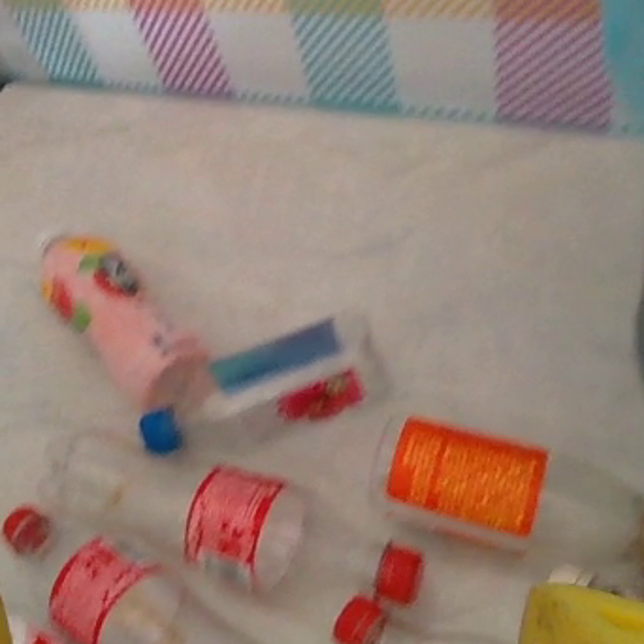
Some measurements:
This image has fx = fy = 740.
If the robot finishes with the red cap located at [362, 618] and moves on to the bottle located at [462, 484], is its sideways motion in the image to the left or right? right
If I flick the bottle located at [462, 484] sideways toward whichever left-or-right border of the image is farthest, does it go left or right? left
